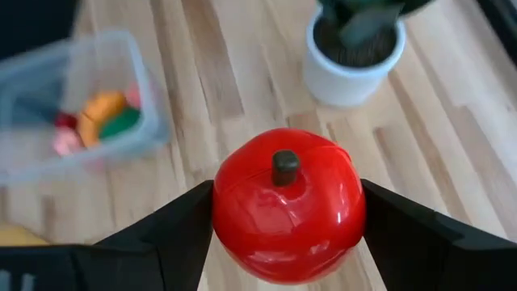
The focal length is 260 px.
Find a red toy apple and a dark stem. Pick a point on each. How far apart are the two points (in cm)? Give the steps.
Red toy apple: pixel (287, 201), depth ≈ 8.0 cm
Dark stem: pixel (284, 165), depth ≈ 7.4 cm
Difference across the image ≈ 1.2 cm
Depth difference = 8.0 − 7.4 = 0.6 cm
Total distance = √(difference across the image² + depth difference²) = √(1.2² + 0.6²) = 1.3 cm
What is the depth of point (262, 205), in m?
0.081
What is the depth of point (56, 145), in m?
0.303
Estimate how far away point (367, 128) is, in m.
0.305
